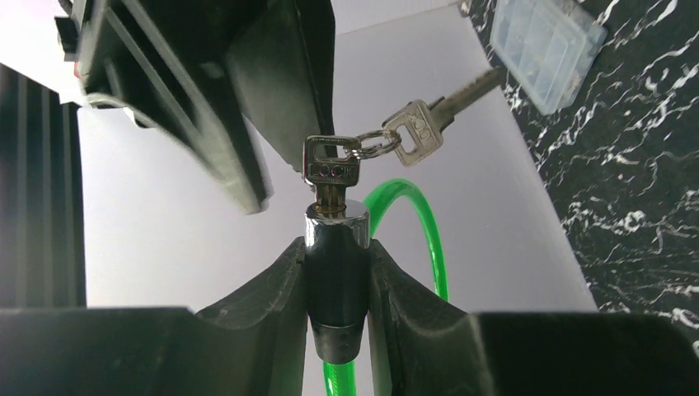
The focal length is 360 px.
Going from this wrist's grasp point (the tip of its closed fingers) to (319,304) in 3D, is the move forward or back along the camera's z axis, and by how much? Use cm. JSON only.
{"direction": "back", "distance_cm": 3.0}

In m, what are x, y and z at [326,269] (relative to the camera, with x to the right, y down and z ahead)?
(-0.005, 0.022, 0.115)

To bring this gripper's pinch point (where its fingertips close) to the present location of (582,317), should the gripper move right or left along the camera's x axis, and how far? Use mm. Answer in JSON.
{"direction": "right", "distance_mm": 25}

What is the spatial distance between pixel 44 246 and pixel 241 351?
1.045 metres

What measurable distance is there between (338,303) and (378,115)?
0.717 metres

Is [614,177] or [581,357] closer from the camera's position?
[581,357]

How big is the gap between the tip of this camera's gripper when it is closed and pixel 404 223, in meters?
0.591

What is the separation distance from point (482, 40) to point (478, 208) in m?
0.368

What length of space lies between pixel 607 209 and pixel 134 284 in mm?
882

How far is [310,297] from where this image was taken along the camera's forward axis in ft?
0.396

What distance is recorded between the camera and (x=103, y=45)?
0.129 meters

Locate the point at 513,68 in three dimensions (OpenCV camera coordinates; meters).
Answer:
(0.288, -0.226, 0.599)

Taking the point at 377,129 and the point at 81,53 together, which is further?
the point at 377,129

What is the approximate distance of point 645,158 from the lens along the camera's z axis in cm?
43.8

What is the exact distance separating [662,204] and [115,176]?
3.264 ft

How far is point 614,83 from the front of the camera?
452 millimetres

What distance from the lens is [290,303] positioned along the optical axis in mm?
85

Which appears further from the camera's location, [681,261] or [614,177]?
[614,177]

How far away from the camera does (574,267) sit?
2.157ft

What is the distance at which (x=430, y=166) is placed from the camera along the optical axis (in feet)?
2.461

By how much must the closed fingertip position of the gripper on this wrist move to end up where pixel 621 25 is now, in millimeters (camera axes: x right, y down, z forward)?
(334, -226, 269)

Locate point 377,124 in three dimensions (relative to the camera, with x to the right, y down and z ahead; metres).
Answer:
(0.075, -0.170, 0.788)

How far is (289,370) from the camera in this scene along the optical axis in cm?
8.5

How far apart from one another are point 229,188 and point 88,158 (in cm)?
92.2

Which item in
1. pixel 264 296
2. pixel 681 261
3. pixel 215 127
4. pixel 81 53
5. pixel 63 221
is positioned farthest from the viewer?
pixel 63 221

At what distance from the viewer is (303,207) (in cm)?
75.9

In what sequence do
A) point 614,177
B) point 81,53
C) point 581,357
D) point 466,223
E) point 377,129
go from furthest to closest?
point 377,129 > point 466,223 > point 614,177 > point 81,53 > point 581,357
